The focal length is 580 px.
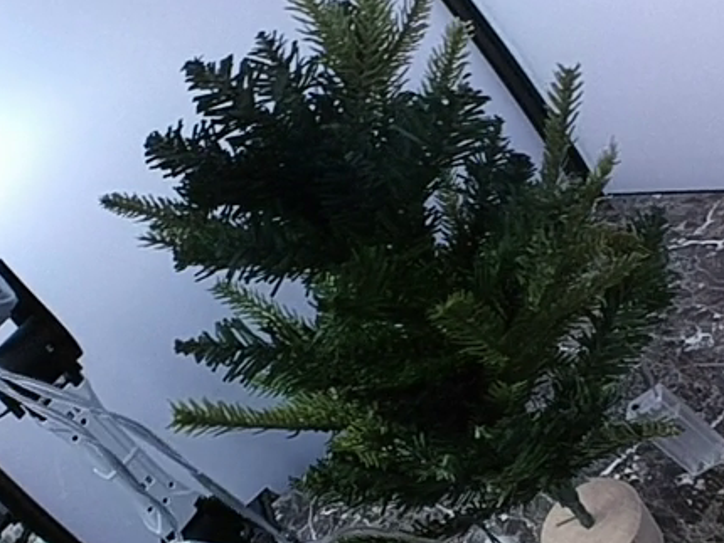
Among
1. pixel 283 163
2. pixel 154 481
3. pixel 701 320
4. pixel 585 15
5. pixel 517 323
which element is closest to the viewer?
pixel 517 323

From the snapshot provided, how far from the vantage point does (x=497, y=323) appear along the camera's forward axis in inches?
8.44

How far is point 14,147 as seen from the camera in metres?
0.698

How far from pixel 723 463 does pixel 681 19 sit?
0.486 meters

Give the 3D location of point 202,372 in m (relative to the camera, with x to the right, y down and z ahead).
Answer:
(-0.228, 0.141, 0.795)

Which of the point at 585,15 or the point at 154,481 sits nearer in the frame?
the point at 154,481

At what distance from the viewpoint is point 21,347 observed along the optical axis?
45.5 centimetres

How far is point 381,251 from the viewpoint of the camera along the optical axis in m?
0.224

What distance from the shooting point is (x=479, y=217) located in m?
0.232

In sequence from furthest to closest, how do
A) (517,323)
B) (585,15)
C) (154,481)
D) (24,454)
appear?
(24,454)
(585,15)
(154,481)
(517,323)

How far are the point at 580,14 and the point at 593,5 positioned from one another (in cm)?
3.4

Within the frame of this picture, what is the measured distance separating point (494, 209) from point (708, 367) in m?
0.338

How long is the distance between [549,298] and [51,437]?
2.561ft

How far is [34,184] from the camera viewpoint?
0.711 metres

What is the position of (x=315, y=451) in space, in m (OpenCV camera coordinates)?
(-0.072, 0.273, 0.848)

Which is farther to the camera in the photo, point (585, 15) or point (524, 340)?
point (585, 15)

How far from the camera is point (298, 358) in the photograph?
0.740ft

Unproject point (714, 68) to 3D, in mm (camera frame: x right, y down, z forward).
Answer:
(400, -245, 553)

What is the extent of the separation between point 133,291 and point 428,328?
2.095 feet

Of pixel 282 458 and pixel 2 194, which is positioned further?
pixel 282 458

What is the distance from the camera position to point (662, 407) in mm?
321

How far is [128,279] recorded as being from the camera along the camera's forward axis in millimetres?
759

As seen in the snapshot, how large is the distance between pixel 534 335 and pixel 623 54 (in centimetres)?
61.0
